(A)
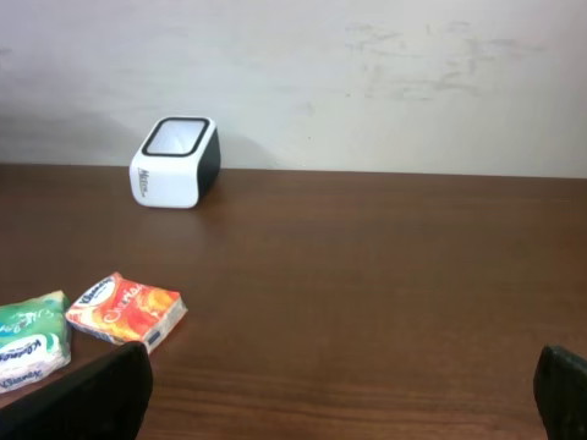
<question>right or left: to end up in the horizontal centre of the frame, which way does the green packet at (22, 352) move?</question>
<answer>right</answer>
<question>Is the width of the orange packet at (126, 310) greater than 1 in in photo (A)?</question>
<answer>Yes</answer>
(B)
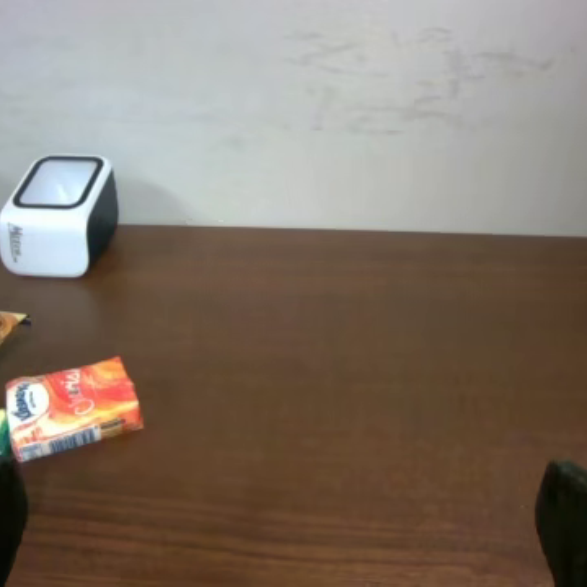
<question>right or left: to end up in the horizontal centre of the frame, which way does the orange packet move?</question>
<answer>right</answer>
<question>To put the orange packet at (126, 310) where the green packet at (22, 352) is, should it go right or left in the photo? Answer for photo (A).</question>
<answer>left</answer>
